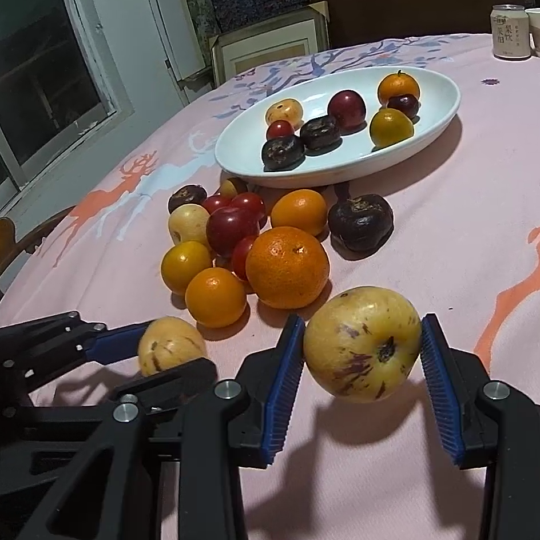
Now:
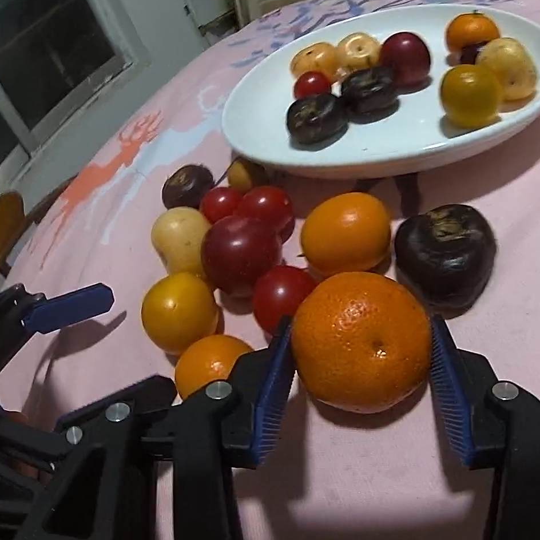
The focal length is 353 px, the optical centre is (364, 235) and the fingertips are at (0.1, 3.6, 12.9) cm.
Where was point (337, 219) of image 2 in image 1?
[291, 203]
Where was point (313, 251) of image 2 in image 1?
[276, 224]
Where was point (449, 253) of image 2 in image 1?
[358, 216]
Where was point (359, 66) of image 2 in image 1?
[313, 115]
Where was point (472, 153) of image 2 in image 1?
[387, 164]
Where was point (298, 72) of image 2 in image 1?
[270, 120]
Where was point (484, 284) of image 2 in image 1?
[383, 237]
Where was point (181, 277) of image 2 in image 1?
[190, 243]
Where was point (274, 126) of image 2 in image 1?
[253, 157]
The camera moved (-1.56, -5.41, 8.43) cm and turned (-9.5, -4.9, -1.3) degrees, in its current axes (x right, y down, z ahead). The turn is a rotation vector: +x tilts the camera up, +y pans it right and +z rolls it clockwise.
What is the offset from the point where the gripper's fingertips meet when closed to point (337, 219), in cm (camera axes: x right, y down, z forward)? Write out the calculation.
Same point in image 1: (291, 203)
Lens distortion: small
Without the rotation = (291, 203) rotated by (9.5, 4.9, 1.3) degrees = (322, 142)
Parallax in y = 142 − 219 = -77 px
Pixels from centre = 142 − 235 = -93 px
Depth = (focal length × move down − pixels from centre × move ahead) ÷ parallax = (353 × (-5.41) − (-93) × 8.43) ÷ (-77) = (-1909.73 − (-783.99)) ÷ (-77) = -1125.74 ÷ (-77) = 14.6 cm
Right of the camera = (x − centre x) × depth ÷ focal length = (337 − 364) × 14.6 ÷ 353 = -1.1 cm
Down from the camera = (y − centre y) × depth ÷ focal length = (219 − 235) × 14.6 ÷ 353 = -0.7 cm
Offset = (right, down, depth) − fingertips = (-1.1, -0.7, 14.6) − (0.1, 3.6, 12.9) = (-1.2, -4.3, 1.7) cm
If I closed now, would that point be between the fingertips? no
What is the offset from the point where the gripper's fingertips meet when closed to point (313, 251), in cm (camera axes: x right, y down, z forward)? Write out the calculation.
Same point in image 1: (276, 224)
Lens distortion: small
Without the rotation = (276, 224) rotated by (9.5, 4.9, 1.3) degrees = (307, 164)
Parallax in y = 164 − 251 = -87 px
Pixels from centre = 164 − 235 = -71 px
Depth = (focal length × move down − pixels from centre × move ahead) ÷ parallax = (353 × (-5.41) − (-71) × 8.43) ÷ (-87) = (-1909.73 − (-598.53)) ÷ (-87) = -1311.2 ÷ (-87) = 15.1 cm
Right of the camera = (x − centre x) × depth ÷ focal length = (313 − 364) × 15.1 ÷ 353 = -2.2 cm
Down from the camera = (y − centre y) × depth ÷ focal length = (251 − 235) × 15.1 ÷ 353 = 0.7 cm
Offset = (right, down, depth) − fingertips = (-2.2, 0.7, 15.1) − (0.1, 3.6, 12.9) = (-2.3, -2.9, 2.2) cm
If I closed now, would that point be between the fingertips? no
